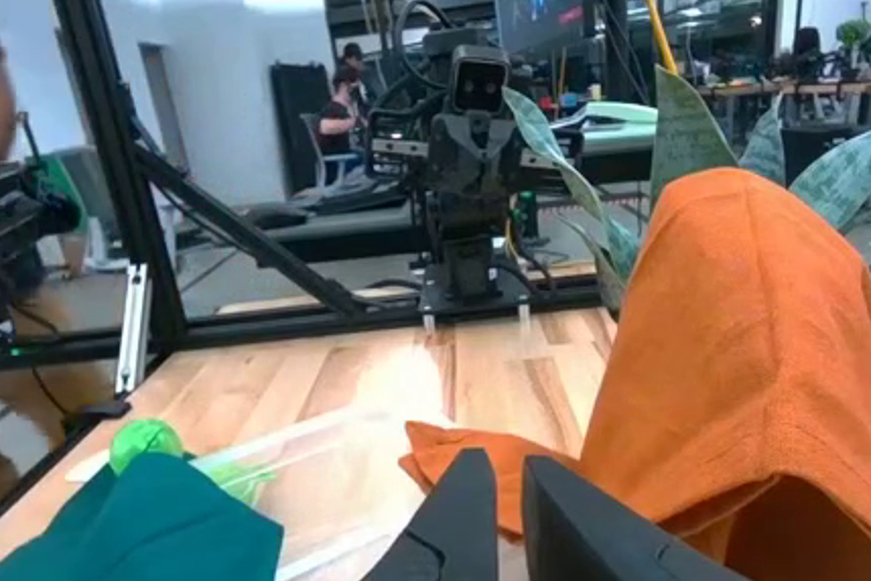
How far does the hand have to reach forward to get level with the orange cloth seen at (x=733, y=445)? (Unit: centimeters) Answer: 5.4
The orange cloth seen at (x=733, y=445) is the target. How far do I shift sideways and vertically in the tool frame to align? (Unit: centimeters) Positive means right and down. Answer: 6.4, 2.1
